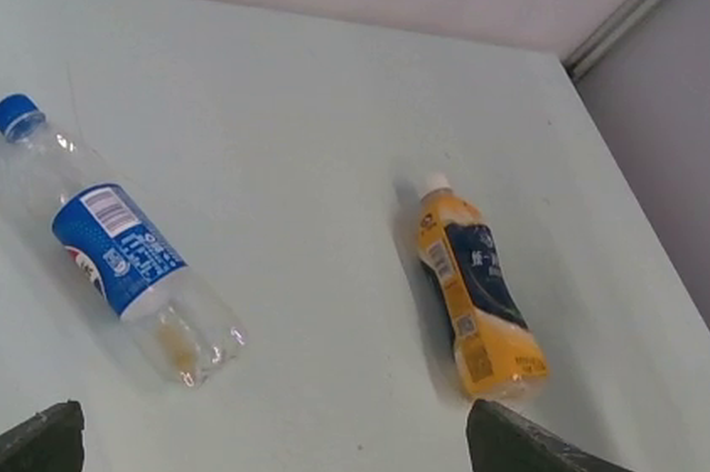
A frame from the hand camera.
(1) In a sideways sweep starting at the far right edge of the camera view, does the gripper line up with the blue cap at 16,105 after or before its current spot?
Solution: After
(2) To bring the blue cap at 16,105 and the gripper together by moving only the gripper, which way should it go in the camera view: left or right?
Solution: Left
